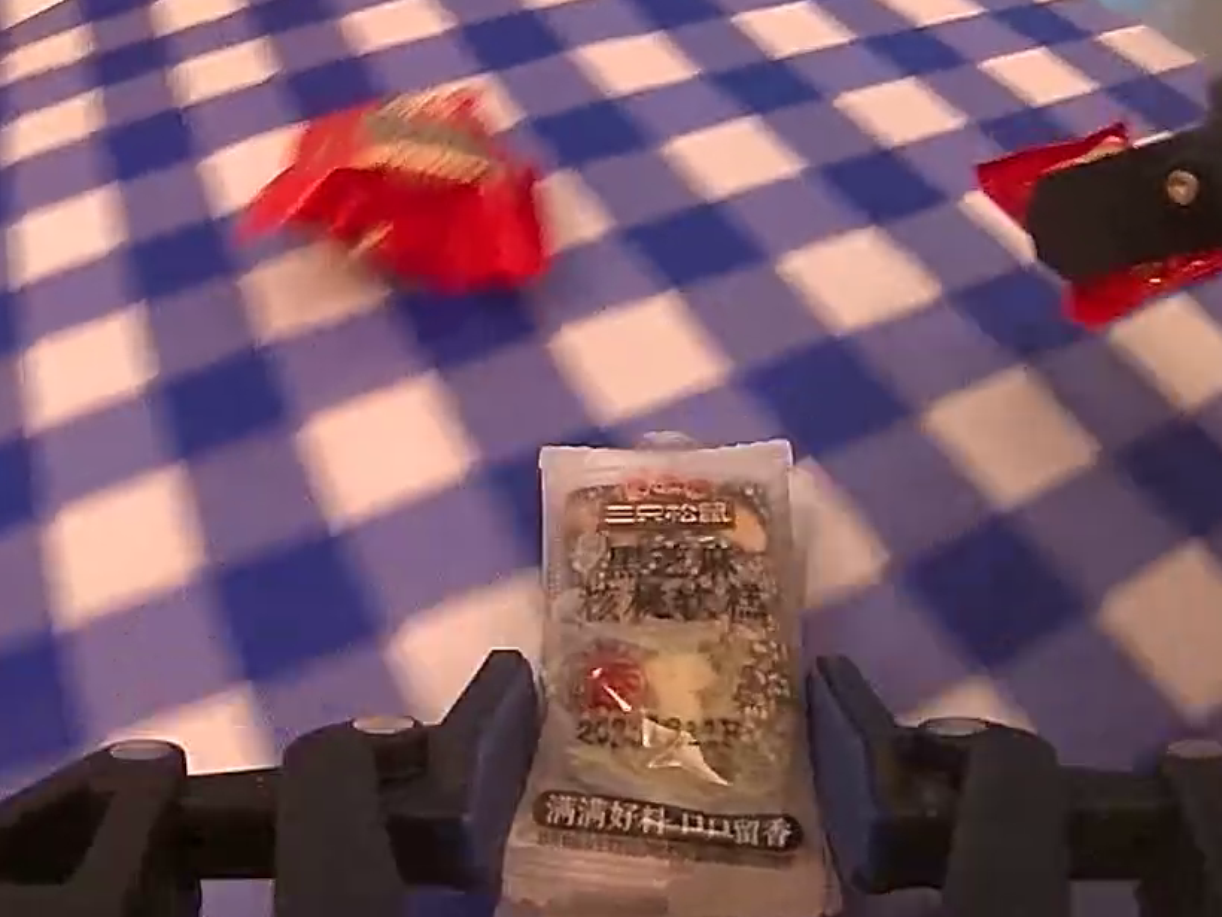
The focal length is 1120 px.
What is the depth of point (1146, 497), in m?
0.208
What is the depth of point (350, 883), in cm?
7.2
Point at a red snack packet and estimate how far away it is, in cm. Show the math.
Position in the image: (409, 179)
Opposite edges: (250, 208), (533, 181)
Size in pixels = √((533 − 250)² + (208 − 181)²) = 284 px
True size ≈ 6.2 cm
Distance from the camera = focal length × true size ÷ size in pixels = 1120 × 6.2 ÷ 284 = 24.5 cm
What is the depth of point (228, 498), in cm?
20.1
